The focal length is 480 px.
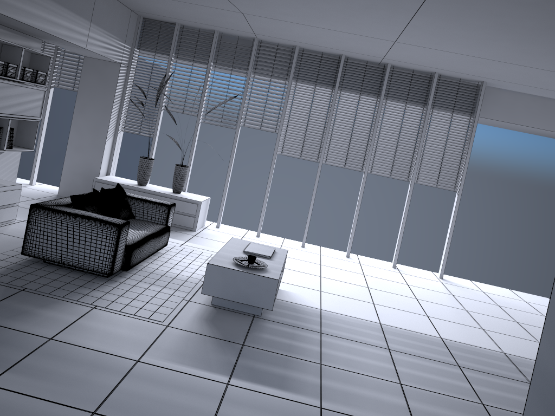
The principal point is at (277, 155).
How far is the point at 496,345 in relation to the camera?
189 inches

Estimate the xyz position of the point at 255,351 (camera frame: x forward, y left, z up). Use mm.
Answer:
(3579, 164, -1472)

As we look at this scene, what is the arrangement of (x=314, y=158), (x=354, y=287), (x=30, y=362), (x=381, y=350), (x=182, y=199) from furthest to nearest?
(x=314, y=158), (x=182, y=199), (x=354, y=287), (x=381, y=350), (x=30, y=362)

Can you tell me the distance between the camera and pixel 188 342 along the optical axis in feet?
11.5

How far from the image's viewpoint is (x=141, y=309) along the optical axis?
3892 millimetres

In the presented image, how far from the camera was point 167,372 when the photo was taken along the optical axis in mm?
3032

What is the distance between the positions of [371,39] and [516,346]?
3.83 metres

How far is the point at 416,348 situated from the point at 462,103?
425cm

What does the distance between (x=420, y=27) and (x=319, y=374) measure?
3586 millimetres

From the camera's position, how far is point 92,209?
4.71 metres

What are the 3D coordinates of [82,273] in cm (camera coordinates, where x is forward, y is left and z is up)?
(442, 180, -110)

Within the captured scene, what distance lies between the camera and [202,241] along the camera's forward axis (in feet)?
21.4

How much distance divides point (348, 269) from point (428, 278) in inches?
54.6

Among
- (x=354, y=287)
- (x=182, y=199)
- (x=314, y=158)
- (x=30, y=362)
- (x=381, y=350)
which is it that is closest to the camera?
(x=30, y=362)

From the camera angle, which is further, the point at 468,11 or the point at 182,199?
the point at 182,199

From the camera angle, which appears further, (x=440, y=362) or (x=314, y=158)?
(x=314, y=158)

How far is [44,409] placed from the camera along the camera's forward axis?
2441 millimetres

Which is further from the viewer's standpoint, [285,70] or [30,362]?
[285,70]

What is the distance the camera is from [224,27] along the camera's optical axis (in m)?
7.19

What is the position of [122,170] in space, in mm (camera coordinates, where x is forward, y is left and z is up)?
(18328, 5958, -593)

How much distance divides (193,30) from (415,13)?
13.4 feet

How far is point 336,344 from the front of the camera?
158 inches

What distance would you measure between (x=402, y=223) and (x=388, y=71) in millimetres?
2337
